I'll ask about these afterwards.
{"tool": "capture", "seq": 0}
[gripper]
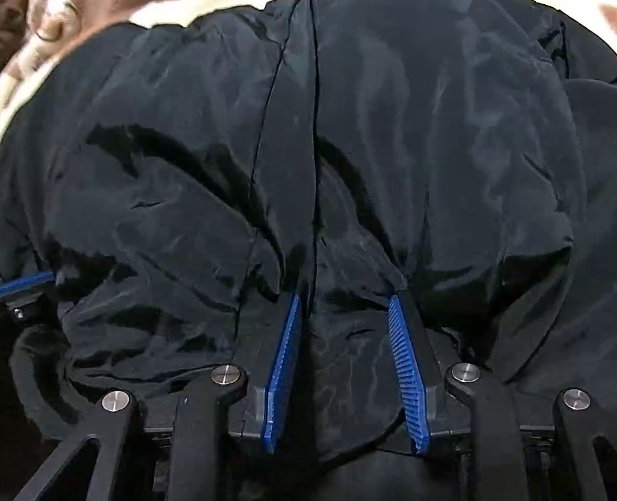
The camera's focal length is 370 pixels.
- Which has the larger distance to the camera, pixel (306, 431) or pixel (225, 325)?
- Pixel (225, 325).
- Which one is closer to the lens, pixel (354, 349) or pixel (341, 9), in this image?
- Pixel (354, 349).
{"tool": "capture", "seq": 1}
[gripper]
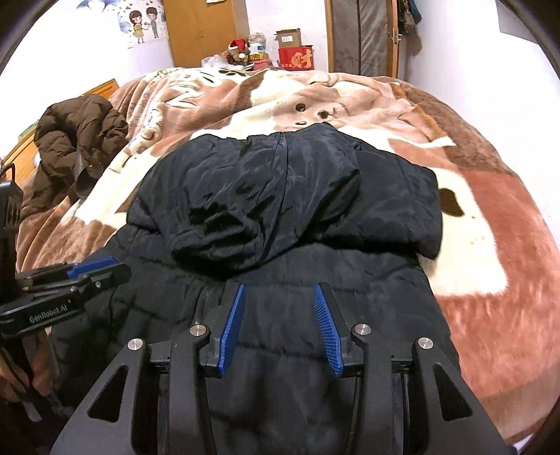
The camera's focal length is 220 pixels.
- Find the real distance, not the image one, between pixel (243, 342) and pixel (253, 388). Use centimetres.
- 4.3 cm.
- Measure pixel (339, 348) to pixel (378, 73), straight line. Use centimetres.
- 332.2 cm.
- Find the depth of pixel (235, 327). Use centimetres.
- 8.8 cm.
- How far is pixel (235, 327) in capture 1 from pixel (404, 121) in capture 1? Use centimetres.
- 69.8 cm.
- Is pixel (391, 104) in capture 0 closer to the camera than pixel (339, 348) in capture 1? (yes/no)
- No.
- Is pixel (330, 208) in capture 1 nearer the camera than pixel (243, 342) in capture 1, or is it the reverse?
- Pixel (243, 342) in capture 1.
